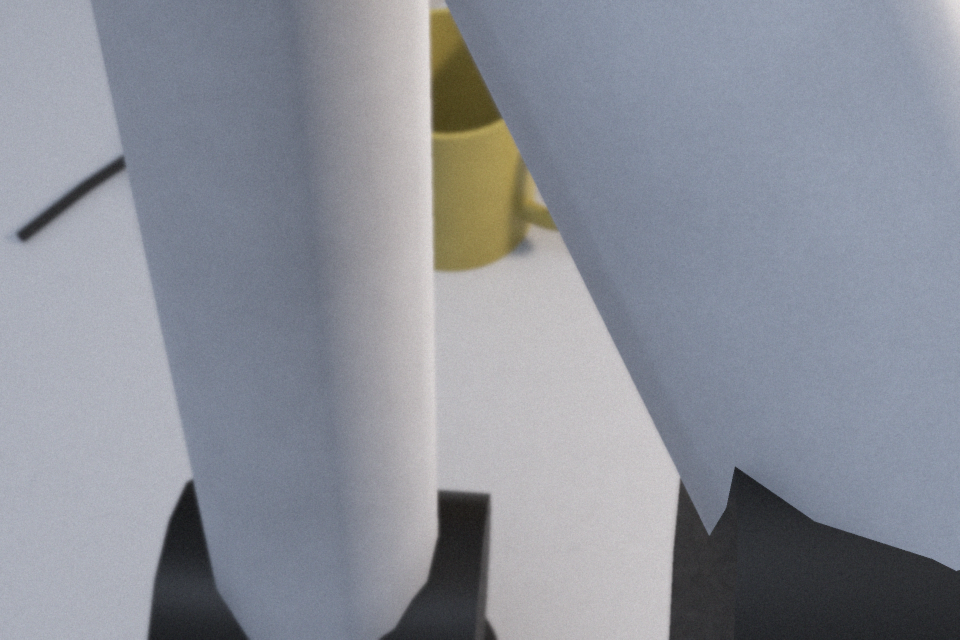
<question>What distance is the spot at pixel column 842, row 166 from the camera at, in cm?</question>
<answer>16</answer>
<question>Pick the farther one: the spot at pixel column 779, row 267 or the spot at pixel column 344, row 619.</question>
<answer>spot at pixel column 344, row 619</answer>
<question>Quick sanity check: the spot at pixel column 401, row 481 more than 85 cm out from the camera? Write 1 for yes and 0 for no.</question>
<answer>0</answer>
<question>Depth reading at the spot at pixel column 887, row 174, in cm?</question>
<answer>17</answer>
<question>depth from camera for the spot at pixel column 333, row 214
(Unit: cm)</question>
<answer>27</answer>
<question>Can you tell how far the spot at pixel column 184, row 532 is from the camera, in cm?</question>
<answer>39</answer>
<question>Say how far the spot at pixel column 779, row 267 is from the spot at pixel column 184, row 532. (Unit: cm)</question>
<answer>27</answer>
